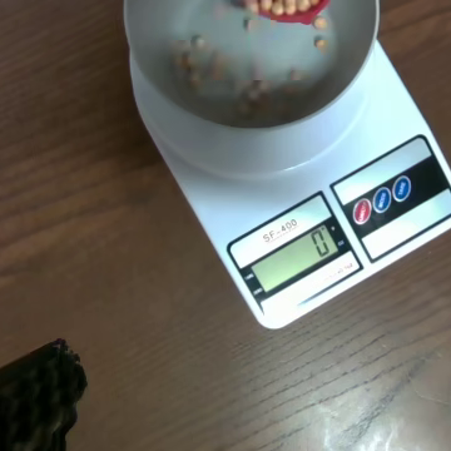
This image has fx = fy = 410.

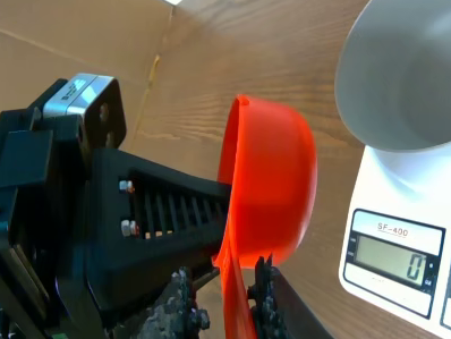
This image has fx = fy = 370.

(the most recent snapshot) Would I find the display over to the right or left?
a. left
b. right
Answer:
b. right
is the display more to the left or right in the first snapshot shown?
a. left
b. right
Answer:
b. right
